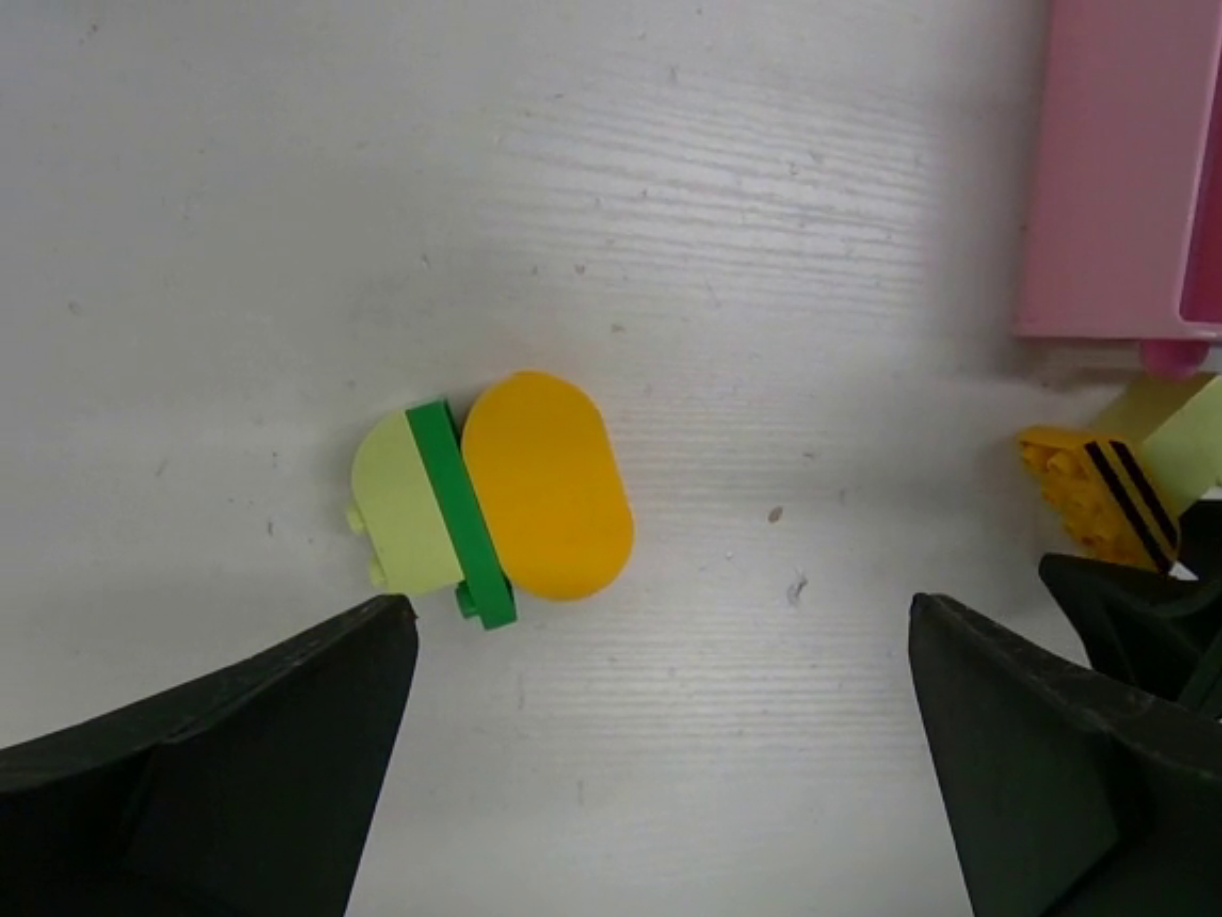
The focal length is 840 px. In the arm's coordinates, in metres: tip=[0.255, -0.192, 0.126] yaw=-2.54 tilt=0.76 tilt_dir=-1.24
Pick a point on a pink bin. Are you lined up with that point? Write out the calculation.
Pink bin: at (1154, 224)
Where the gripper would land, going straight down: (591, 534)
Error right in the picture ≈ 0.149 m
Error up in the picture ≈ 0.082 m
Picture right, in the arm's axes = (cos(yaw), sin(yaw)) = (cos(-2.54), sin(-2.54)) = (-0.824, -0.566)
Picture up, in the arm's axes = (-sin(yaw), cos(yaw)) = (0.566, -0.824)
Move = error right × picture right + error up × picture up = 0.149 × (-0.824, -0.566) + 0.082 × (0.566, -0.824) = (-0.076, -0.152) m
Target = tip + move = (0.255, -0.192) + (-0.076, -0.152) = (0.179, -0.344) m
Length of the move = √((-0.076)² + (-0.152)²) = 0.170 m
Lined up (within 0.02 m)? 0.170 ≥ 0.02, so no
